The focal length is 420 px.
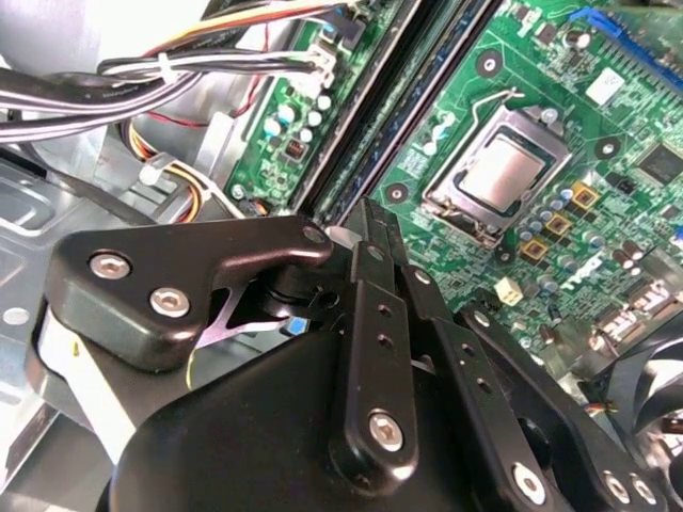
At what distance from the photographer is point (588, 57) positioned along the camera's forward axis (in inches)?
7.34

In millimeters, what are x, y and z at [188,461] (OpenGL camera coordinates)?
(-20, -27, -55)

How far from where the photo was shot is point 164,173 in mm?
207

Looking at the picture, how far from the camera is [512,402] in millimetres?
106

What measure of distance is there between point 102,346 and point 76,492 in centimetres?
16.5

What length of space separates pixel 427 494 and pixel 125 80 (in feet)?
0.51

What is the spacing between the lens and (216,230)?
0.10 meters

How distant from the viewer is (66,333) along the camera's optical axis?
0.07m

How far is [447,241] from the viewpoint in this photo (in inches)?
9.47

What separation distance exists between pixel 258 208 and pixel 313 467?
0.18 m

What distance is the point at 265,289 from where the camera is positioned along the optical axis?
0.11 metres

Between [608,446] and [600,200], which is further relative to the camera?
[600,200]

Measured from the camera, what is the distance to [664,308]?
24.3cm

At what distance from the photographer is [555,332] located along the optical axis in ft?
0.88

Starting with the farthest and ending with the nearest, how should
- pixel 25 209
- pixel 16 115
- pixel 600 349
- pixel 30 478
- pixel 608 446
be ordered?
pixel 600 349
pixel 25 209
pixel 30 478
pixel 16 115
pixel 608 446

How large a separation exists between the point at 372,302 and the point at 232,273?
32 mm

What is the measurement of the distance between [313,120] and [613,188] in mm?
159

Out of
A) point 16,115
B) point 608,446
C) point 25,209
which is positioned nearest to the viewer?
point 608,446

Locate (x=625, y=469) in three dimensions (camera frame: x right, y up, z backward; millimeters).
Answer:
(60, -45, -87)

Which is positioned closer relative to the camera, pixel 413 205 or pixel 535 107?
pixel 535 107

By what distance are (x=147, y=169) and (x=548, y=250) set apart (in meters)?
0.21

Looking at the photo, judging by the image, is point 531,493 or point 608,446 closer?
point 531,493

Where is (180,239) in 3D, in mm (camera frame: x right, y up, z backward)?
(-34, 3, -91)
